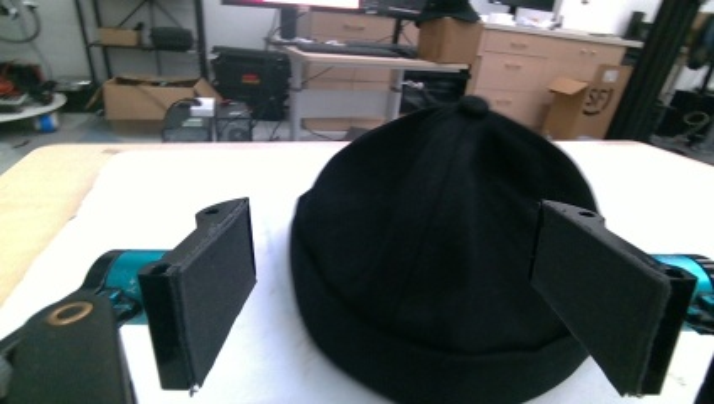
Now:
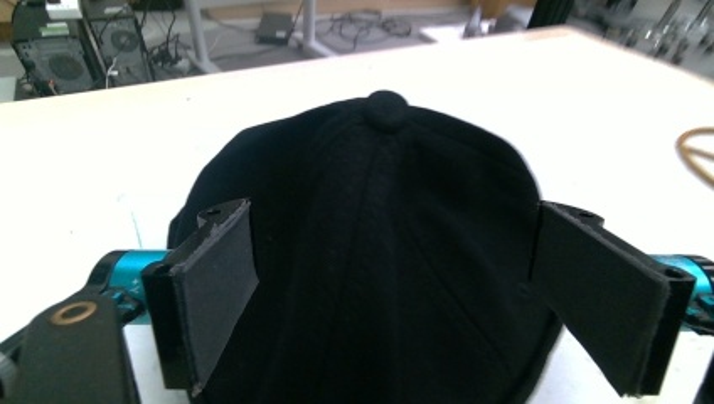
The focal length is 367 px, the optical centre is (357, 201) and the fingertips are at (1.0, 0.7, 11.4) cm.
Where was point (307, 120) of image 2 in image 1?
[413, 117]
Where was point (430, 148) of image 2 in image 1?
[504, 138]
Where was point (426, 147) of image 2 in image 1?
[501, 137]
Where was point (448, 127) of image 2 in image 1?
[518, 128]
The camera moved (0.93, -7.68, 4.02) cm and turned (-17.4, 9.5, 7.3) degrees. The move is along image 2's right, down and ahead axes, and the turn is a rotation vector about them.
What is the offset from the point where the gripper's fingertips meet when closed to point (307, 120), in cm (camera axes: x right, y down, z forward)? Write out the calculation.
Same point in image 1: (413, 117)
Lens distortion: small
With the camera's turn undone = (413, 117) rotated by (17.4, -9.5, -7.3) degrees = (334, -15)
Parallax in y = -15 - 120 = -135 px
Pixels from centre = -15 - 201 = -216 px
Depth = (focal length · move down - pixels from centre · move ahead) / parallax = (367 · (-7.68) - (-216) · 4.02) / (-135) = (-2818.56 - (-868.32)) / (-135) = -1950.24 / (-135) = 14.4 cm
Right of the camera = (x - centre x) · depth / focal length = (307 - 357) · 14.4 / 367 = -2.0 cm
Down from the camera = (y - centre y) · depth / focal length = (120 - 201) · 14.4 / 367 = -3.2 cm
Offset = (right, down, depth) - fingertips = (-2.0, -3.2, 14.4) - (1.0, 0.7, 11.4) = (-3.0, -3.9, 3.0) cm
Is that point where the fingertips would close? no
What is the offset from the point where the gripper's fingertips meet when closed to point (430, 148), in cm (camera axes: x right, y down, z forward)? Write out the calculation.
Same point in image 1: (504, 138)
Lens distortion: small
With the camera's turn undone = (504, 138) rotated by (17.4, -9.5, -7.3) degrees = (432, 3)
Parallax in y = 3 - 148 = -145 px
Pixels from centre = 3 - 201 = -198 px
Depth = (focal length · move down - pixels from centre · move ahead) / parallax = (367 · (-7.68) - (-198) · 4.02) / (-145) = (-2818.56 - (-795.96)) / (-145) = -2022.6 / (-145) = 13.9 cm
Right of the camera = (x - centre x) · depth / focal length = (430 - 357) · 13.9 / 367 = 2.8 cm
Down from the camera = (y - centre y) · depth / focal length = (148 - 201) · 13.9 / 367 = -2.0 cm
Offset = (right, down, depth) - fingertips = (2.8, -2.0, 13.9) - (1.0, 0.7, 11.4) = (1.8, -2.7, 2.5) cm
Is that point where the fingertips would close? no
